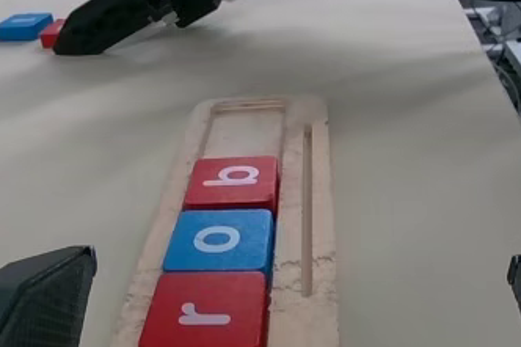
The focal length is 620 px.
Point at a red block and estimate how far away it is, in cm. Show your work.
Position in the image: (206, 324)
Opposite edges: (146, 321), (265, 321)
Size in pixels = 265 - 146 = 119 px
Actual size ≈ 3.2 cm
Distance = focal length · actual size / size in pixels = 620 · 3.2 / 119 = 16.7 cm
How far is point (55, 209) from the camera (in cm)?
23.7
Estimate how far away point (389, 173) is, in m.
0.24
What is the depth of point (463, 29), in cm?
35.9
